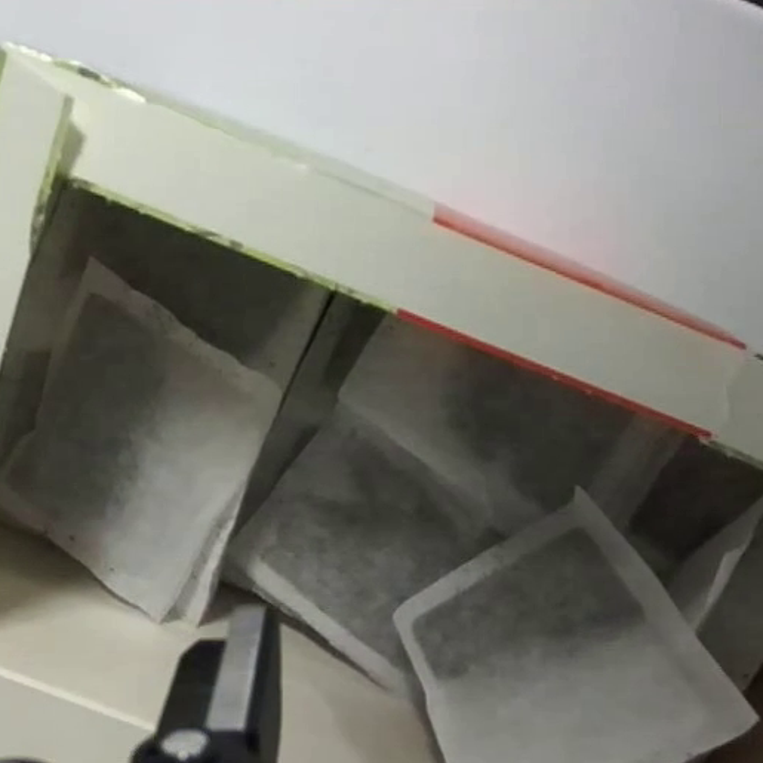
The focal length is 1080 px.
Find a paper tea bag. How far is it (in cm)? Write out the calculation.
Location: (580, 692)
Opposite edges: (440, 750), (673, 604)
Span in pixels = sqrt((673 - 440)^2 + (750 - 604)^2) = 275 px
Real span ≈ 6.6 cm
Depth = focal length * real span / span in pixels = 1080 * 6.6 / 275 = 25.9 cm
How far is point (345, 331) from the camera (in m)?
0.294
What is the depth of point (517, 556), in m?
0.285
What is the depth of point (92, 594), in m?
0.287
